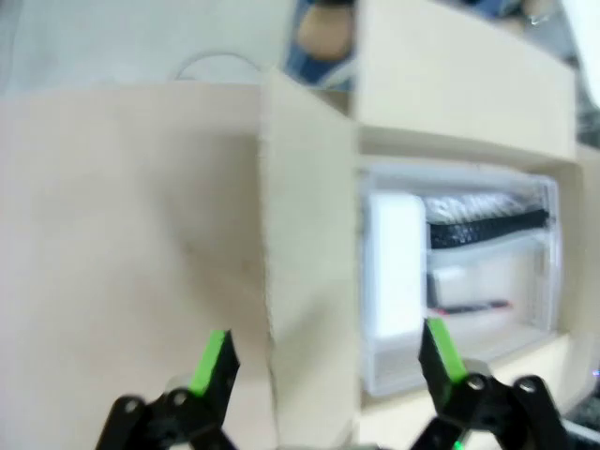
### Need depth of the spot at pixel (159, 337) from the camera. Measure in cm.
Estimated at 31.8 centimetres.

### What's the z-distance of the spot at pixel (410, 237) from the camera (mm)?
306 millimetres, roughly.

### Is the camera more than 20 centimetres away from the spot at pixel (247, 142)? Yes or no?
yes

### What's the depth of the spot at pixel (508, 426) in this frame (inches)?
Maybe 3.2 inches.

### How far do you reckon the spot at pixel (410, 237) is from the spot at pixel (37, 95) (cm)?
Roughly 42.6 centimetres in a straight line.

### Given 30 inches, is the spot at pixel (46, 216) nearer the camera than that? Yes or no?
yes

